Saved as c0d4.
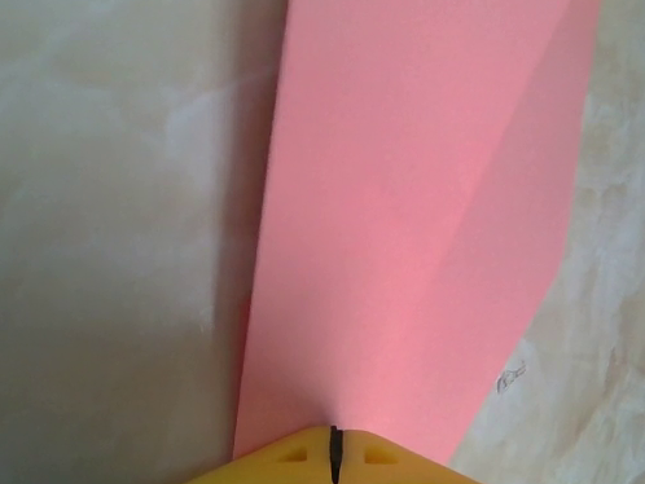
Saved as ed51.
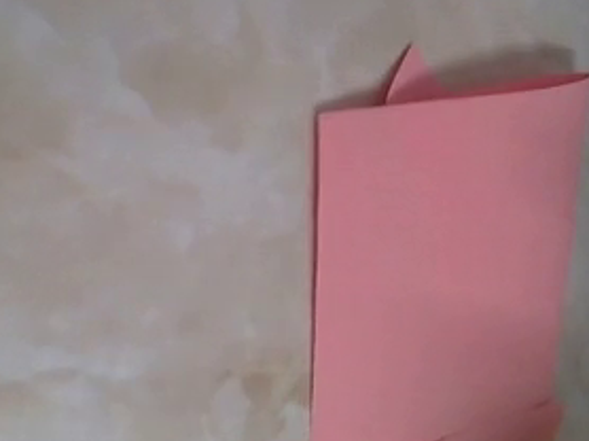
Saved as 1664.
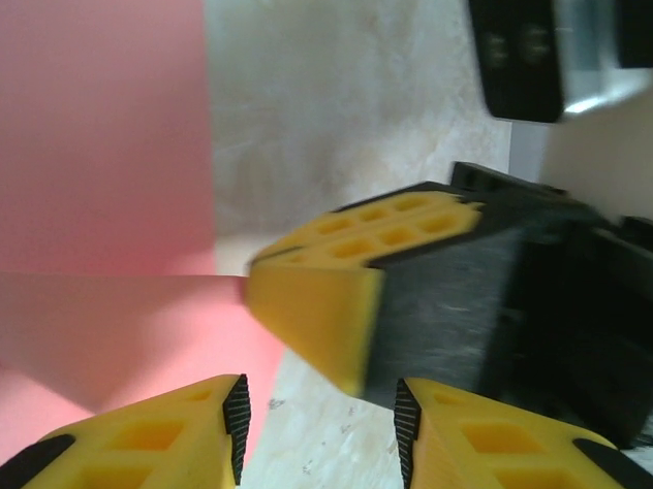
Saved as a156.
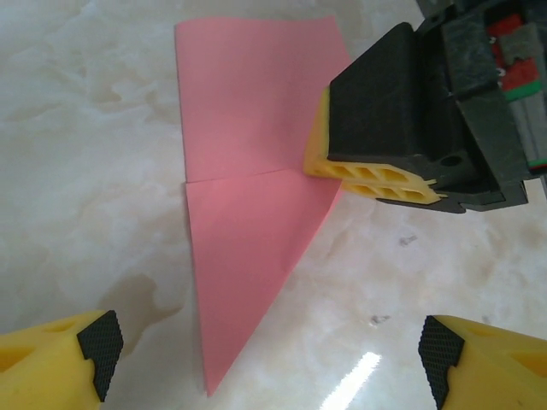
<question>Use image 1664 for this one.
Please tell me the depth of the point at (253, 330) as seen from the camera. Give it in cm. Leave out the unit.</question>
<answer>16.1</answer>
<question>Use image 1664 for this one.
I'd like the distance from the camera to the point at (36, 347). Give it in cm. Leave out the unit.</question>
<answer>9.6</answer>
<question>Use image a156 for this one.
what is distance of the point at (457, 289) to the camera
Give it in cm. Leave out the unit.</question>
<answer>20.7</answer>
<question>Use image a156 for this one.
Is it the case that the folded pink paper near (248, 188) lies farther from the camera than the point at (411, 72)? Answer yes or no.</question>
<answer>yes</answer>
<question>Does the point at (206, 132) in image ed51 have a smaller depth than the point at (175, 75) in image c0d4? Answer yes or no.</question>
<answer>no</answer>
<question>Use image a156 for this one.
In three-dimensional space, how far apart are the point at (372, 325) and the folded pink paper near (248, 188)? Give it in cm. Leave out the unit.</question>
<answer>9.9</answer>
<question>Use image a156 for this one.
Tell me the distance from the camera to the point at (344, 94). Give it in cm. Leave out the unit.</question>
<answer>13.3</answer>
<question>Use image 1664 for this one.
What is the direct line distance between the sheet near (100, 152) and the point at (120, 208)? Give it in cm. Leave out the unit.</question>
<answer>1.6</answer>
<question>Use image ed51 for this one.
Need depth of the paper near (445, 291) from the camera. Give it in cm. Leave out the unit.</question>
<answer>24.0</answer>
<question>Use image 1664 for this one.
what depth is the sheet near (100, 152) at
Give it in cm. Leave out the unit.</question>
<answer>10.3</answer>
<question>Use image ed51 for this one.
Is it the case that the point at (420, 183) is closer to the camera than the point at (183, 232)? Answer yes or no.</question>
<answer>no</answer>
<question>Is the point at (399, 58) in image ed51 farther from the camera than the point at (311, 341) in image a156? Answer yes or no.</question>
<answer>yes</answer>
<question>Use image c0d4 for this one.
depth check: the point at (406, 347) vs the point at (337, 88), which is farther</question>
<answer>point at (406, 347)</answer>
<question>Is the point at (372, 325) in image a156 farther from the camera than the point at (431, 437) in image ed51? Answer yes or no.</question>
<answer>no</answer>
